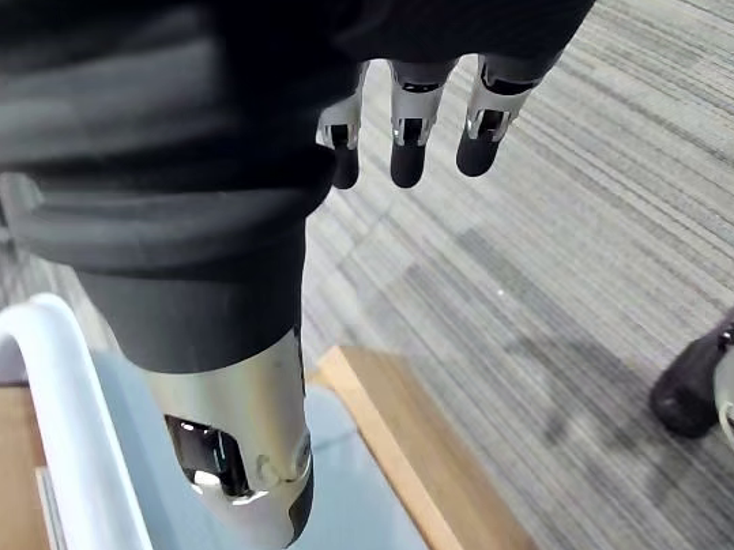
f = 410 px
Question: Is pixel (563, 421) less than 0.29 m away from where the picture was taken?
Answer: nope

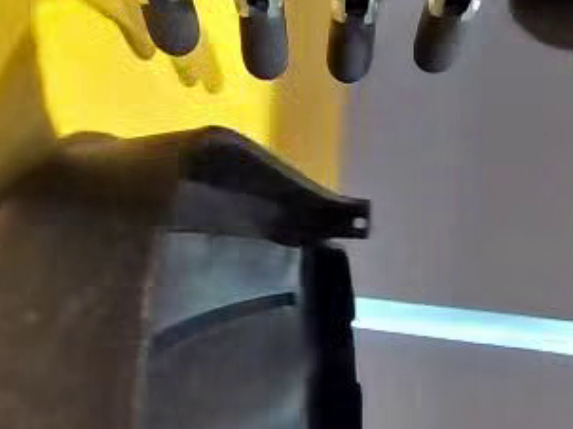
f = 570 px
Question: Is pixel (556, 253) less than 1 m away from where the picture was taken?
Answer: yep

